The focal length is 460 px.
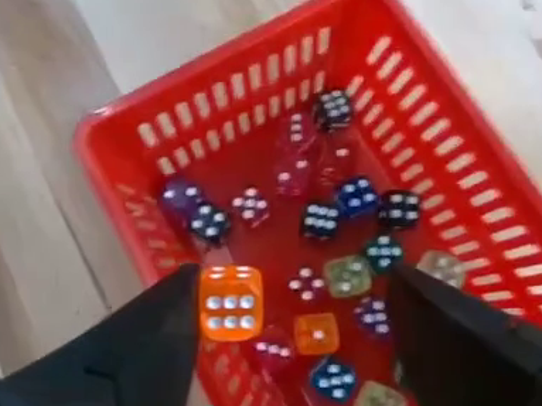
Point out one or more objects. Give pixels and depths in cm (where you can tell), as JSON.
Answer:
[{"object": "orange die", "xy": [231, 302]}, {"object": "red basket", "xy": [389, 231], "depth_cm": 18.5}]

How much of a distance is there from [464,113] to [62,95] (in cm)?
16.2

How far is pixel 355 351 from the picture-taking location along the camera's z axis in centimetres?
17.8

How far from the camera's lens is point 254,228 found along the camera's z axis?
18.6cm

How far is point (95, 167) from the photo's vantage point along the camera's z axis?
0.13 metres

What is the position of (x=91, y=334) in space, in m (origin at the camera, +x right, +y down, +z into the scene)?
(-0.028, 0.020, 0.070)

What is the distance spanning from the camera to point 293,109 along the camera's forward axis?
0.19 m

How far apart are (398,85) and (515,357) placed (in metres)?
0.12

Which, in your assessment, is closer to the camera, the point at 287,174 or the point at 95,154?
the point at 95,154

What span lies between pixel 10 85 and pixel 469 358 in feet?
0.67

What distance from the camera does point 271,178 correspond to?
0.625 ft

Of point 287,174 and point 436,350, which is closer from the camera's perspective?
point 436,350

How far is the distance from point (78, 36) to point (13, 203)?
80mm

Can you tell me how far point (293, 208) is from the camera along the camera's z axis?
0.617ft

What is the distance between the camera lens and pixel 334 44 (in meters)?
0.17

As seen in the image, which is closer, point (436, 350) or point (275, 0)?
point (436, 350)

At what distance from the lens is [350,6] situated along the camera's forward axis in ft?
0.51

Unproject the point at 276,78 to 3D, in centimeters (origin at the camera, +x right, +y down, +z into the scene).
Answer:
(0.2, -4.6, 16.7)
